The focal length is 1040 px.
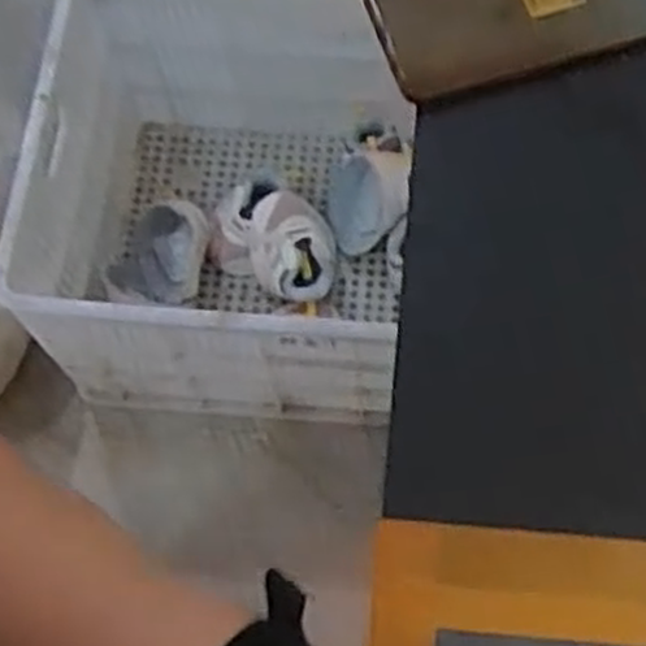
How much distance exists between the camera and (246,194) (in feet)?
4.241

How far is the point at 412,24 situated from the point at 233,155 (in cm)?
83.2

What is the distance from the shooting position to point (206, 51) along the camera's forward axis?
122.2cm

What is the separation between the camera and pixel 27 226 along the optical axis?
112.7 cm

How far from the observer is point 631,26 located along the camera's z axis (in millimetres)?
517

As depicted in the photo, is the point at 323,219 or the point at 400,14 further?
the point at 323,219

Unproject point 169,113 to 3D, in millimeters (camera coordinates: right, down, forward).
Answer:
(-199, -272, 1359)

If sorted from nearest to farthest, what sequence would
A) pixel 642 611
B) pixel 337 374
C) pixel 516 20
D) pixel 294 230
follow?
pixel 642 611, pixel 516 20, pixel 337 374, pixel 294 230

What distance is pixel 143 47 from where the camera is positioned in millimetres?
1232

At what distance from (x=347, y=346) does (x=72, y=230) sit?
1.188 ft

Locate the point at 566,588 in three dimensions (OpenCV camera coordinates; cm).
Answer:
(9.7, 10.6, 41.0)

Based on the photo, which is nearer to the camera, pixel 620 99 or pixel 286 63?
pixel 620 99

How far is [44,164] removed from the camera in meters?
1.120

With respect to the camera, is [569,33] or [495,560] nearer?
[495,560]

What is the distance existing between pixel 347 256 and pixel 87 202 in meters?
0.313

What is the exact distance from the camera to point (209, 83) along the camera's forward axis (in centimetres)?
126.8

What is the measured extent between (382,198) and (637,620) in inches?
34.29

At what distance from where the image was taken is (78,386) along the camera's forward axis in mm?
1213

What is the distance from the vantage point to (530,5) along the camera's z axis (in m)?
0.522

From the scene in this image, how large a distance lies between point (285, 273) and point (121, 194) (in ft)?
0.880

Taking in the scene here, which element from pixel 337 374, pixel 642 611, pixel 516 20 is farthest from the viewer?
pixel 337 374

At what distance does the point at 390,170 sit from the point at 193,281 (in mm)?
281

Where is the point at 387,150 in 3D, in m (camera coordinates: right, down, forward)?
(0.080, -0.211, 1.264)
